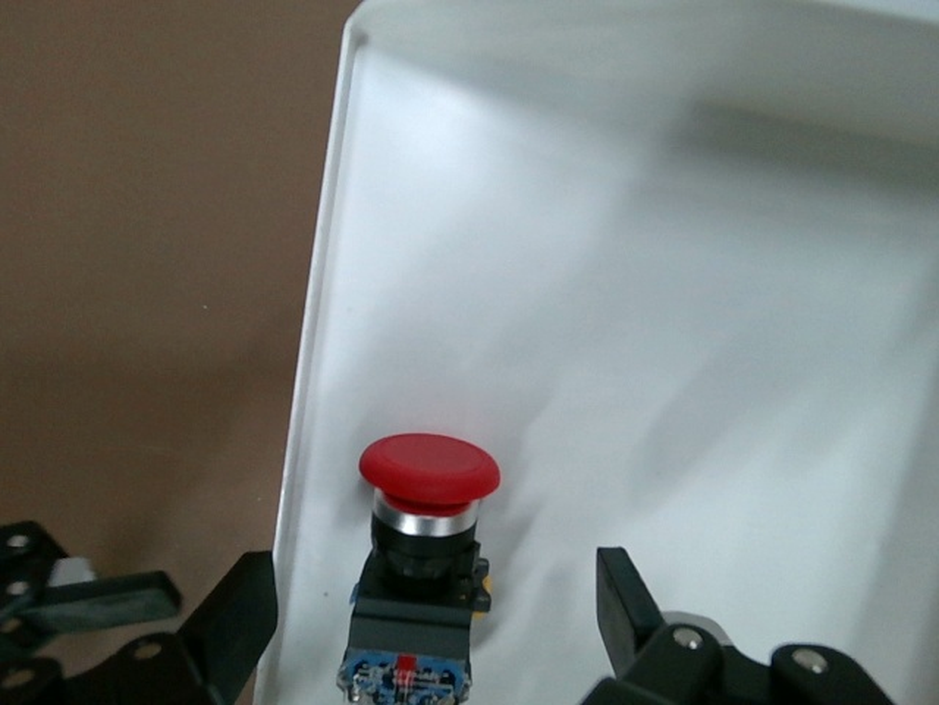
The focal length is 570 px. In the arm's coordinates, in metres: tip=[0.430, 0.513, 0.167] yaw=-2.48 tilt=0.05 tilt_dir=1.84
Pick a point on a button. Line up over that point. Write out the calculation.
Button: pixel (426, 547)
Going straight down, the gripper lands at: (441, 518)
Error right in the picture ≈ -0.005 m
Error up in the picture ≈ -0.010 m
Picture right, in the arm's axes = (cos(yaw), sin(yaw)) = (cos(-2.48), sin(-2.48)) = (-0.789, -0.614)
Picture up, in the arm's axes = (-sin(yaw), cos(yaw)) = (0.614, -0.789)
Move = error right × picture right + error up × picture up = -0.005 × (-0.789, -0.614) + (-0.010) × (0.614, -0.789) = (-0.002, 0.011) m
Goal = tip + move = (0.430, 0.513) + (-0.002, 0.011) = (0.428, 0.524) m
Distance to move = √((-0.002)² + 0.011²) = 0.011 m
Lined up already (within 0.02 m)? 0.011 < 0.02, so yes
